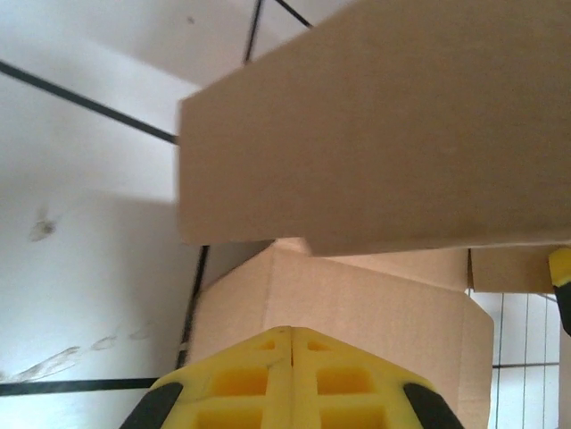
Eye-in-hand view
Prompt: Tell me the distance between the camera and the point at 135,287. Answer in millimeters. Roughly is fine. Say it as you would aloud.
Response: one hundred thirty-nine millimetres

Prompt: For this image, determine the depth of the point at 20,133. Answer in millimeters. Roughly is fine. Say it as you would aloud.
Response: one hundred seventeen millimetres

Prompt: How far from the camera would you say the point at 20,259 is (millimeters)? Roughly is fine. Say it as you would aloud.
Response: one hundred fifteen millimetres

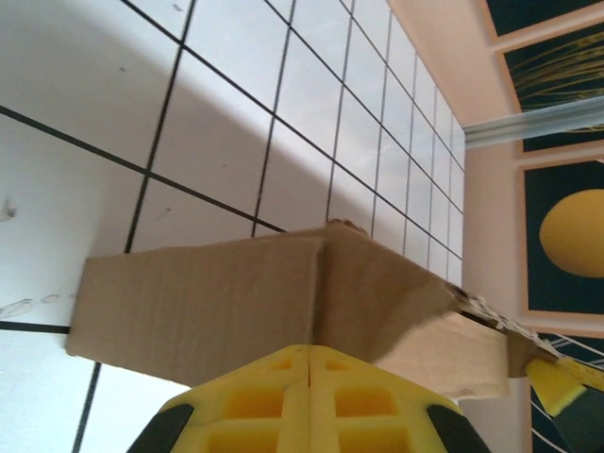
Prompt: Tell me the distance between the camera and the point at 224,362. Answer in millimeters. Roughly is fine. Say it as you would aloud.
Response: one hundred thirty-one millimetres

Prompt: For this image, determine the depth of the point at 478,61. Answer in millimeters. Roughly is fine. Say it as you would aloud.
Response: six hundred ninety-three millimetres

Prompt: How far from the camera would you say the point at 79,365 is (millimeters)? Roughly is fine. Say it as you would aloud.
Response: two hundred millimetres

